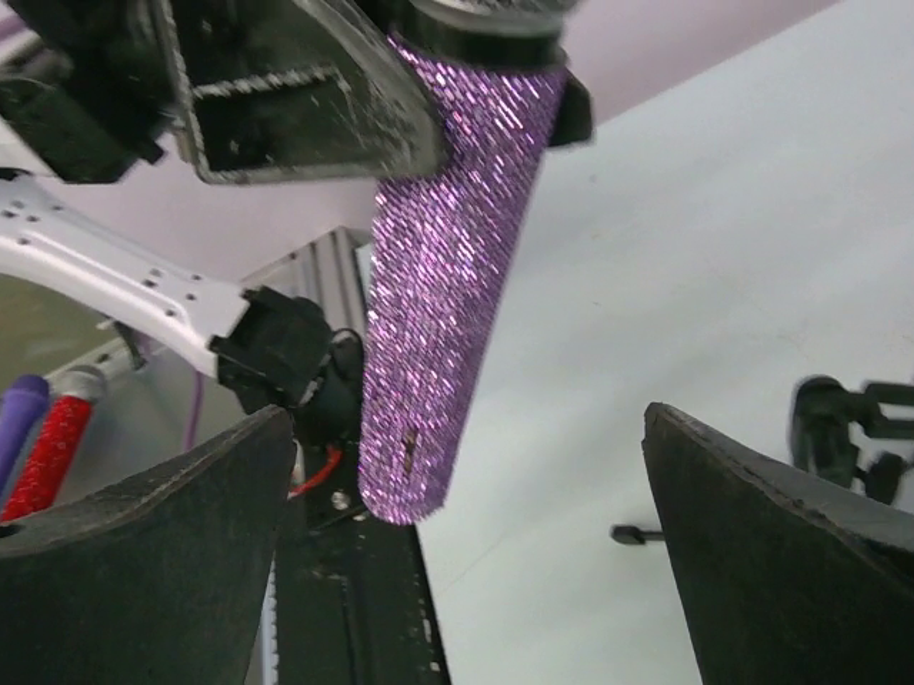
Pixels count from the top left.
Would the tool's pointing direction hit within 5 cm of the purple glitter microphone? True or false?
False
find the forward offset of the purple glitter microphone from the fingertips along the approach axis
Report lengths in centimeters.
About 4.2 cm
